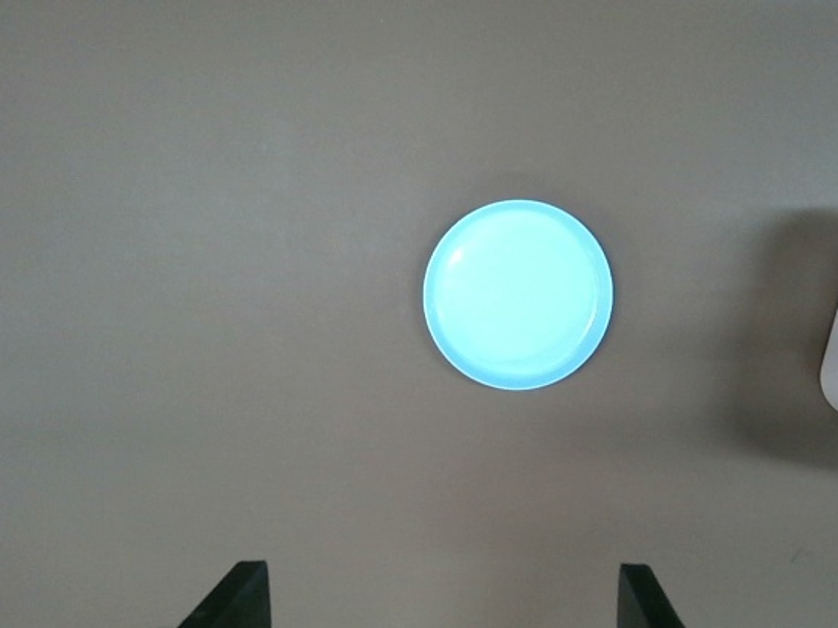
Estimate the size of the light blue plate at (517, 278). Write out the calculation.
Real span ~ 18.4 cm
Edge pixels: (518, 200), (518, 388)
Span in pixels = 388 - 200 = 188 px
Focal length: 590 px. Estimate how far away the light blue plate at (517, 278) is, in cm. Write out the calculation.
Depth = focal length * real span / span in pixels = 590 * 18.4 / 188 = 57.7 cm
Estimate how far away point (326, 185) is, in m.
0.59
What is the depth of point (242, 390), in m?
0.62
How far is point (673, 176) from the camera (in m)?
0.57
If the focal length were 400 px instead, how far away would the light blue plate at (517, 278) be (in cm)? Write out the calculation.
Depth = focal length * real span / span in pixels = 400 * 18.4 / 188 = 39.1 cm
